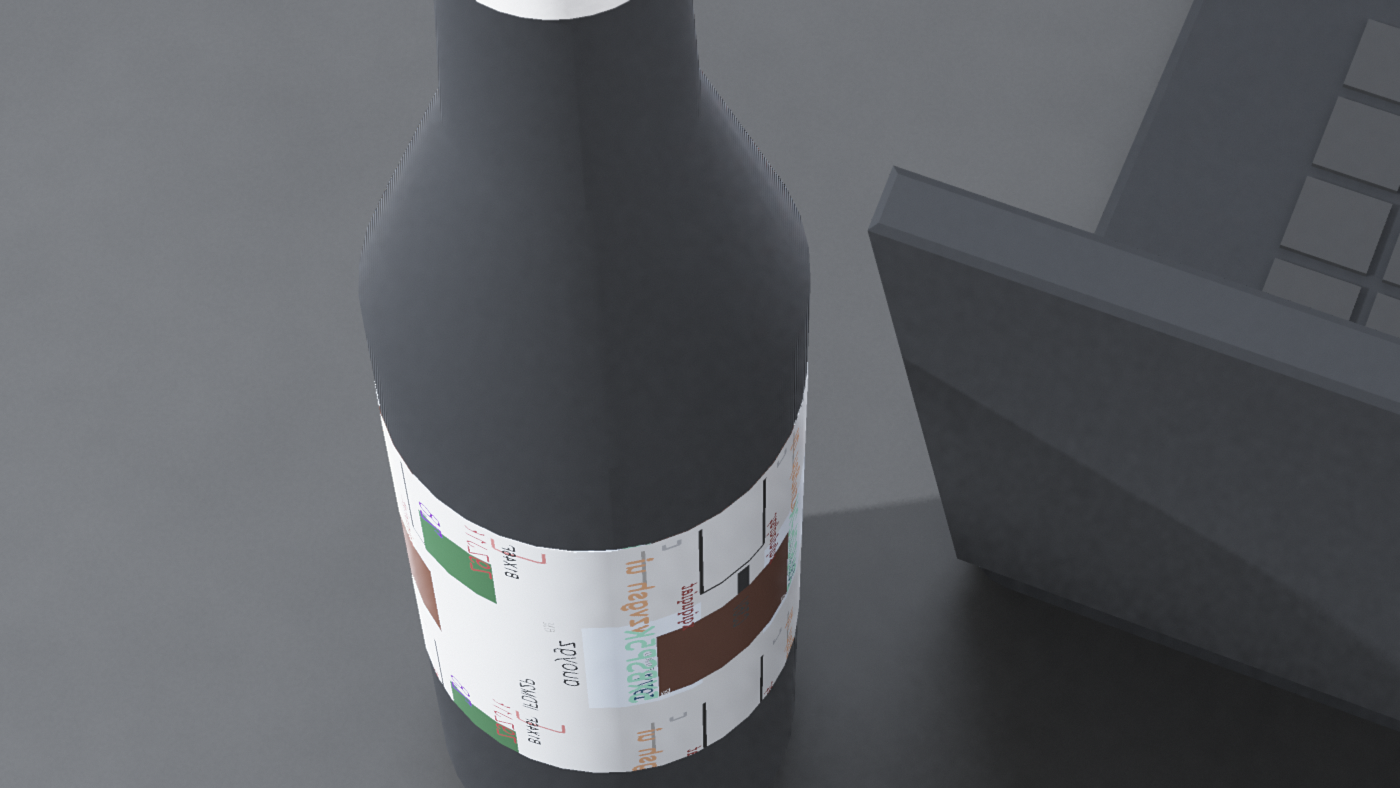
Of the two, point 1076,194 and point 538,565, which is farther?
point 1076,194

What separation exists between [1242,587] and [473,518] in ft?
0.39

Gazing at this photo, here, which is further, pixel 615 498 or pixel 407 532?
pixel 407 532

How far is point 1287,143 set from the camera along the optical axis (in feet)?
1.92

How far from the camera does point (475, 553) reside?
0.44 meters

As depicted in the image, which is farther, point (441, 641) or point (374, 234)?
point (441, 641)

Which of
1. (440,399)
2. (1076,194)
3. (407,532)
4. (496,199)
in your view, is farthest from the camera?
(1076,194)

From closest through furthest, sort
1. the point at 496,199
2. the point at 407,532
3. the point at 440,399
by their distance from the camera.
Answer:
the point at 496,199 < the point at 440,399 < the point at 407,532

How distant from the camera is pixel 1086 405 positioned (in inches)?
15.60

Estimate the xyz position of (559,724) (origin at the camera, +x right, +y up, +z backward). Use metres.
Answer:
(-0.021, -0.050, -0.480)

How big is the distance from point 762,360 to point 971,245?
0.07 m

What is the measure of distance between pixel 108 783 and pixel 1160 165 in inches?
8.54

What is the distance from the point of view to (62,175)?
598mm

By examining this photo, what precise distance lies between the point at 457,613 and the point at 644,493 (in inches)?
2.26

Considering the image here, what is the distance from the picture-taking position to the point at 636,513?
1.382 ft

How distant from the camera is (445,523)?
1.437 ft

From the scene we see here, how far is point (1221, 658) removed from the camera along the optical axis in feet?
1.78

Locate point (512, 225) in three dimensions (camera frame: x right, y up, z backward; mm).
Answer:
(-23, 20, -385)

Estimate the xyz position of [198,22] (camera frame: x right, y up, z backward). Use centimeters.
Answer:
(-9.6, 7.1, -61.6)

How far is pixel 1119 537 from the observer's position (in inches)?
18.58

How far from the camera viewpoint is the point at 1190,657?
1.794 ft

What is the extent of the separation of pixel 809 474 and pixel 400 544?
7.3cm

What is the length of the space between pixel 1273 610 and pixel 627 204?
147 mm
